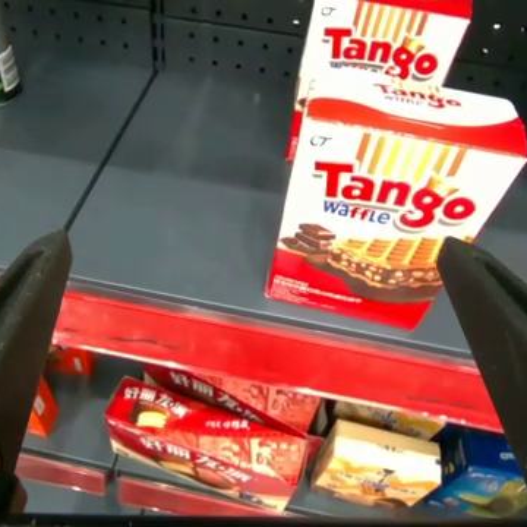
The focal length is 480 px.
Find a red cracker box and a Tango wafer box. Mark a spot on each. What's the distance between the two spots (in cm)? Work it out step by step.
Red cracker box: at (208, 445), depth ≈ 57.9 cm
Tango wafer box: at (410, 160), depth ≈ 22.1 cm
Difference across the image ≈ 28.7 cm
Depth difference = 57.9 − 22.1 = 35.8 cm
Distance = √(difference across the image² + depth difference²) = √(28.7² + 35.8²) = 45.9 cm
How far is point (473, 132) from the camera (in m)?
0.216
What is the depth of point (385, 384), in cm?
31.3
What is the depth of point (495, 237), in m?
0.380
